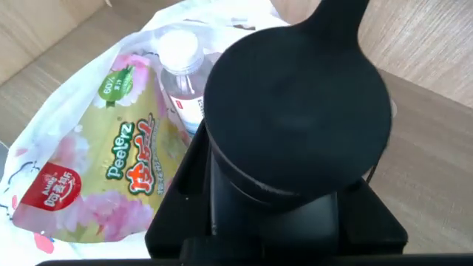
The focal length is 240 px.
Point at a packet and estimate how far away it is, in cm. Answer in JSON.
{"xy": [92, 198], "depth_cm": 19.5}
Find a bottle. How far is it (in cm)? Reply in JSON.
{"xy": [186, 63], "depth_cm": 21.3}
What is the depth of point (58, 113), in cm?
19.7
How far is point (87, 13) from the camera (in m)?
0.484
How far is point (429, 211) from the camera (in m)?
0.315
